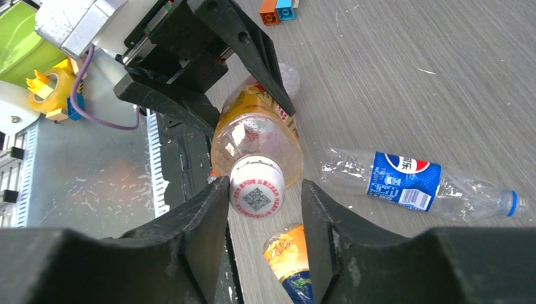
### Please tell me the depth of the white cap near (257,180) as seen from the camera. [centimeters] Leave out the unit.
13.8

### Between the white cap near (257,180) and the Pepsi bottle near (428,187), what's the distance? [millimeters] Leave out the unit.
266

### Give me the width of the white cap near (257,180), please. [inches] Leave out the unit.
1.1

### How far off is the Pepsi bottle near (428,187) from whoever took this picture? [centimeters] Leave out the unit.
31.9

